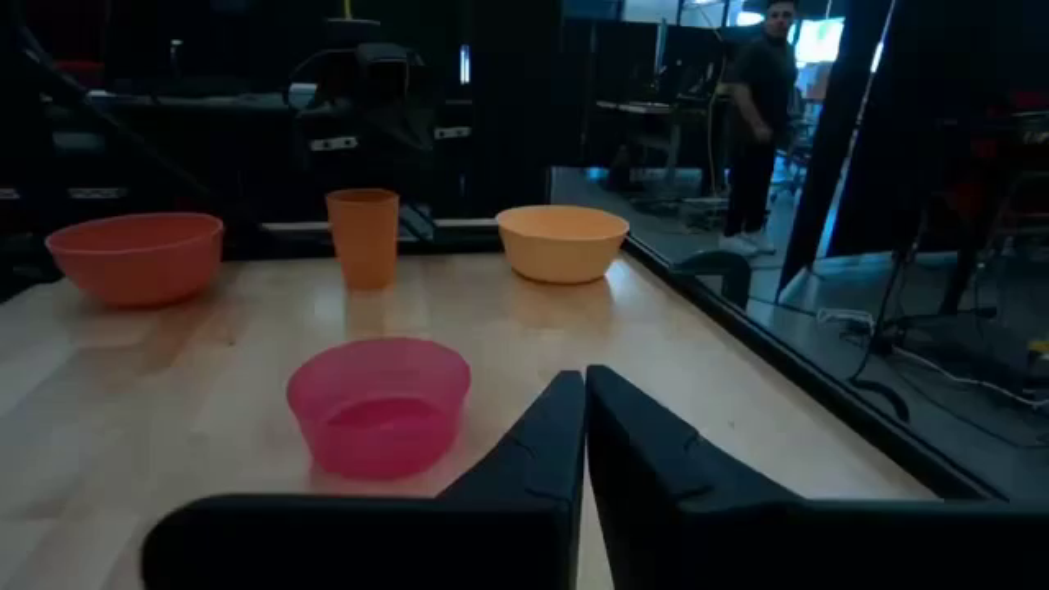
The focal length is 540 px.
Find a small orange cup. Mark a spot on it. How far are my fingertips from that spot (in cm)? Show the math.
Where the fingertips would meet: pixel (581, 389), depth ≈ 10.9 cm
Small orange cup: pixel (363, 238), depth ≈ 58.6 cm
Ahead = object depth - fingertip depth = 58.6 - 10.9 = 47.7 cm
Right of the fingertips ≈ -19.4 cm
Down from the fingertips ≈ -8.5 cm
Straight-line distance = √(ahead² + right² + down²) = √(47.7² + (-19.4)² + (-8.5)²) = 52.2 cm
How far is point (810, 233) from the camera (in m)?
3.190
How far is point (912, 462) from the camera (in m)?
0.360
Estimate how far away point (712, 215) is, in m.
4.563
